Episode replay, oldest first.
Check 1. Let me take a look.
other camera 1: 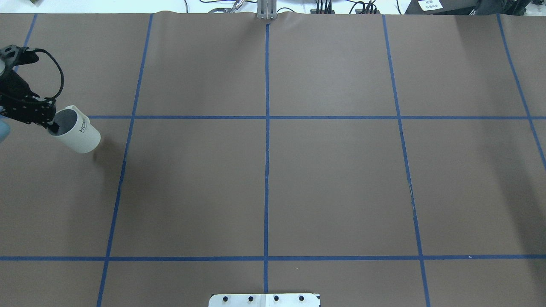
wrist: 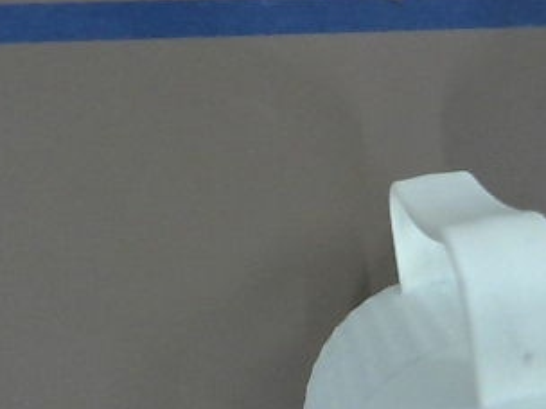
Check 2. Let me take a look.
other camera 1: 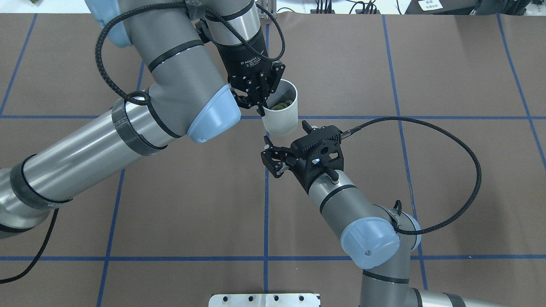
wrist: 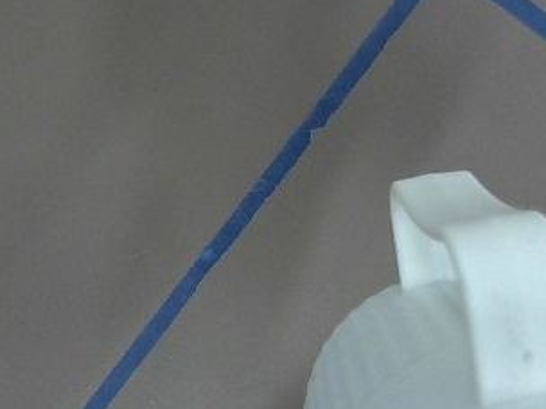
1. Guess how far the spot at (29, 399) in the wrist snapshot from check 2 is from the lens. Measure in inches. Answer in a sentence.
The spot at (29, 399) in the wrist snapshot from check 2 is at a depth of 17.5 in.
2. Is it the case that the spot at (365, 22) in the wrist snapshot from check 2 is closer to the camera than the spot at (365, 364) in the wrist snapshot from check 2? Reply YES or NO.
NO
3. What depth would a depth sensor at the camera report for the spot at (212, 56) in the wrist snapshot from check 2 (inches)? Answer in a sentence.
The camera is separated from the spot at (212, 56) in the wrist snapshot from check 2 by 15.0 in.
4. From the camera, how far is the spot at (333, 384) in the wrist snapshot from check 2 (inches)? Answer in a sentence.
Measured from the camera, the spot at (333, 384) in the wrist snapshot from check 2 is 7.8 in away.
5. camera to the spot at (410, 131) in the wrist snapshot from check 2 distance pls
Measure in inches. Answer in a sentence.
Seen from the camera, the spot at (410, 131) in the wrist snapshot from check 2 lies at a depth of 15.7 in.
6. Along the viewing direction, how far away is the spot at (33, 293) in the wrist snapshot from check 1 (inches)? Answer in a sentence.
By my estimate, the spot at (33, 293) in the wrist snapshot from check 1 is 8.8 in from the camera.
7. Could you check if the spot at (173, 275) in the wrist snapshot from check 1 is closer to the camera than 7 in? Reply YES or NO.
NO
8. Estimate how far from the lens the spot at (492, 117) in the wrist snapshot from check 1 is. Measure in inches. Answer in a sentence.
The camera is separated from the spot at (492, 117) in the wrist snapshot from check 1 by 8.9 in.
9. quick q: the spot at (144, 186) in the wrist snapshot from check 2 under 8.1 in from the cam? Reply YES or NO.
NO
